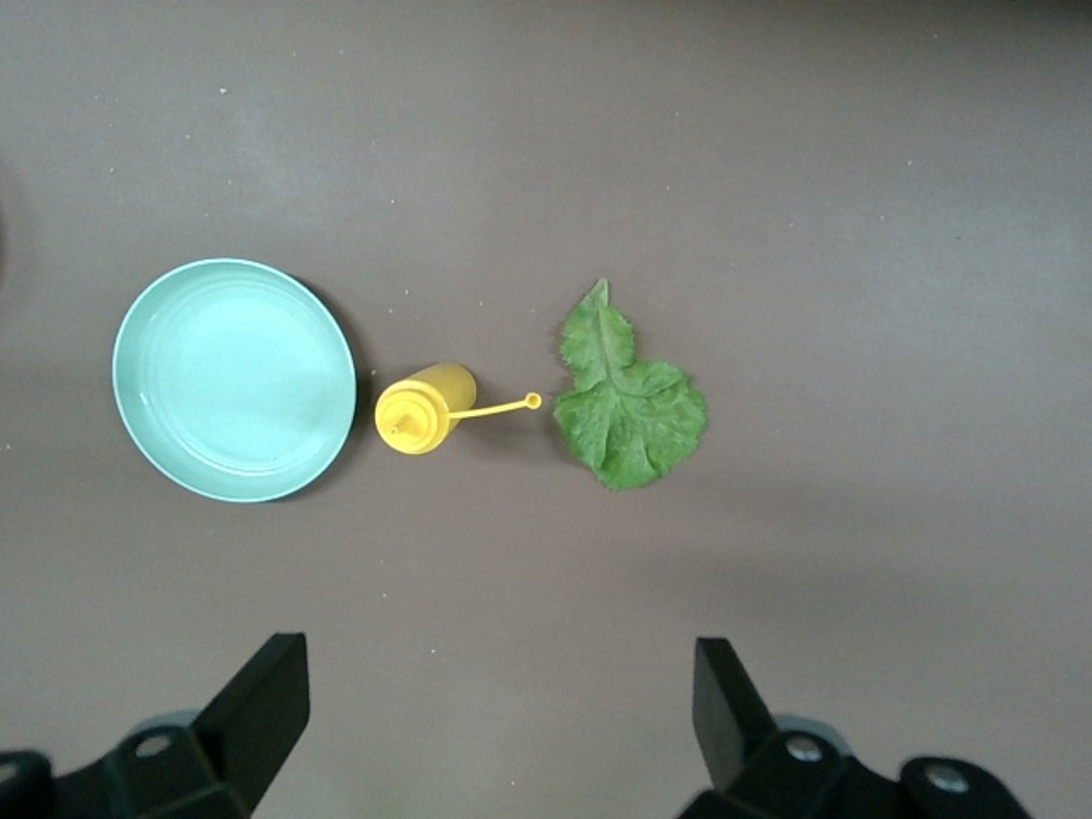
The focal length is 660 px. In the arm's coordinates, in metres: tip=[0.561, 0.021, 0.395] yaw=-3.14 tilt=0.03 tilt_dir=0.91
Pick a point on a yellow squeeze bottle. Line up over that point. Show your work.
Yellow squeeze bottle: at (427, 405)
Spot straight below the gripper: (542, 417)
Gap right in the image ≈ -0.066 m
Gap up in the image ≈ 0.030 m
Image right, in the arm's axes = (cos(yaw), sin(yaw)) = (cos(-3.14), sin(-3.14)) = (-1.000, -0.002)
Image up, in the arm's axes = (-sin(yaw), cos(yaw)) = (0.002, -1.000)
Move = gap right × image right + gap up × image up = -0.066 × (-1.000, -0.002) + 0.030 × (0.002, -1.000) = (0.066, -0.030) m
Goal = tip + move = (0.561, 0.021) + (0.066, -0.030) = (0.627, -0.009) m
Length of the move = √(0.066² + (-0.030)²) = 0.072 m
Lined up before the move (within 0.02 m)? 0.072 ≥ 0.02, so no
